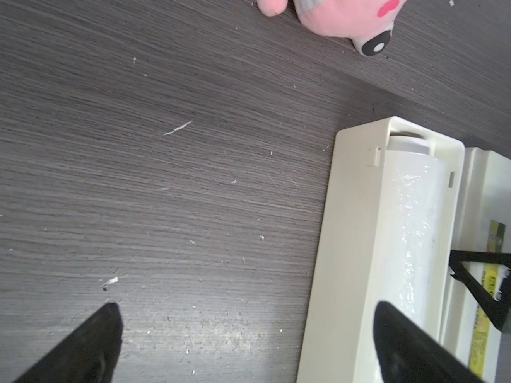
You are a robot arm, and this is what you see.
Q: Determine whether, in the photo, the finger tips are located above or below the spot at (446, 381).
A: The finger tips appear above the spot at (446, 381) in the photo.
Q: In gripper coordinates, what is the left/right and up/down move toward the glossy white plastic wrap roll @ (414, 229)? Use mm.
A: Shift 143 mm to the right and 47 mm down.
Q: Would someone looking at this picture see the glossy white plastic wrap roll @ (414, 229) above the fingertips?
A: Yes.
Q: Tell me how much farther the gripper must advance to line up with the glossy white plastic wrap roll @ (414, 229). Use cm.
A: It's 10.7 cm.
